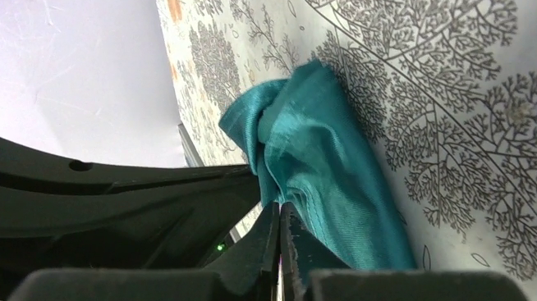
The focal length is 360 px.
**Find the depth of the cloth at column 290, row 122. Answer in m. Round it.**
about 0.13 metres

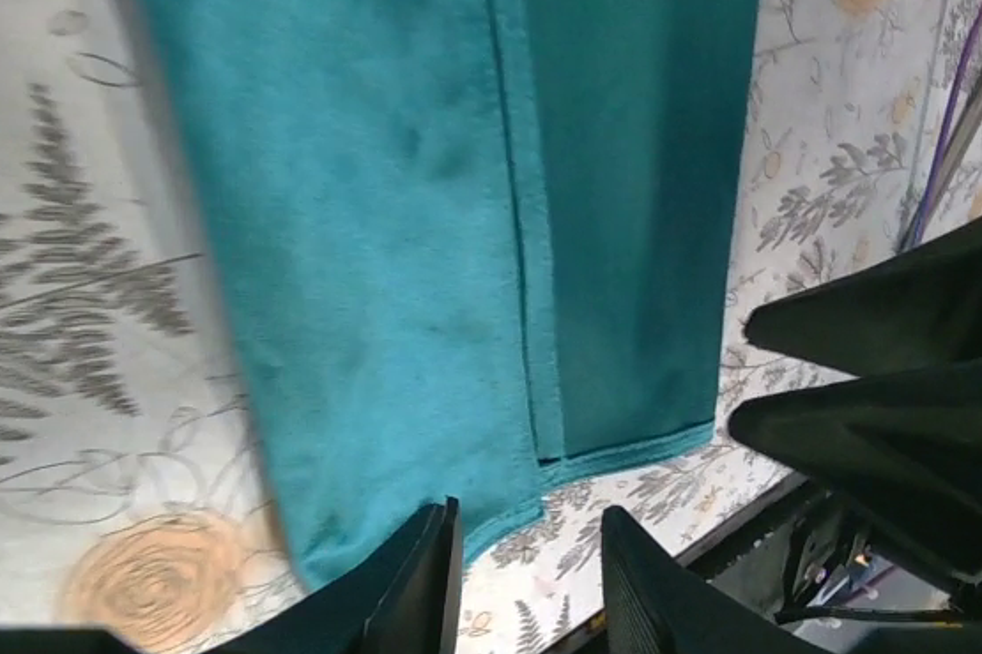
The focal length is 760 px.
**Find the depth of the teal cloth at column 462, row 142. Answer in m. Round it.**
about 0.17 metres

